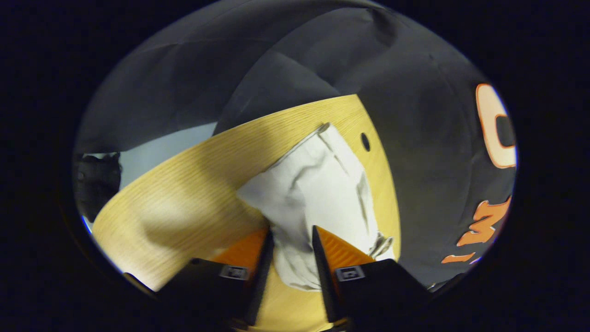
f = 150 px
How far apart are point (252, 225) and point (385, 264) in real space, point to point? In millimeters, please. ~124 mm
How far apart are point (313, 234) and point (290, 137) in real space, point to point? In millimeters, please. ~135 mm
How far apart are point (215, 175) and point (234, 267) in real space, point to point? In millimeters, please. ~91 mm
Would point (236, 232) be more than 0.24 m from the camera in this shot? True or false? false
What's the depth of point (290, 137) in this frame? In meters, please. ~0.188 m
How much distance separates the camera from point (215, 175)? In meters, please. ~0.123 m
